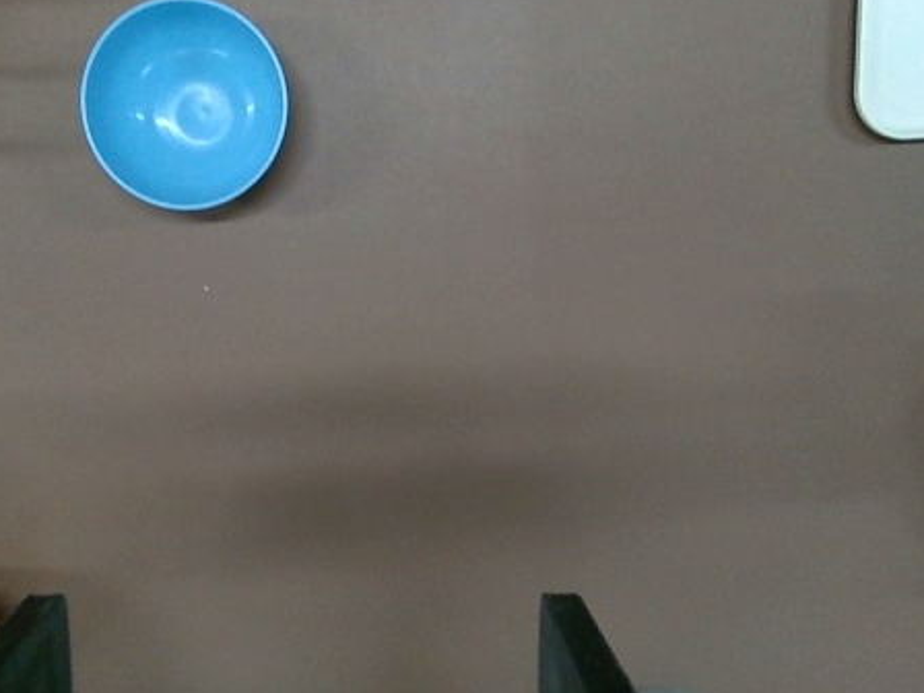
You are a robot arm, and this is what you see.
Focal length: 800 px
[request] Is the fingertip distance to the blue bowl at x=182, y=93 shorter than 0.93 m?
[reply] yes
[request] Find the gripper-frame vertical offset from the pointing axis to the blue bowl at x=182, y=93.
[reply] up: 0.176 m
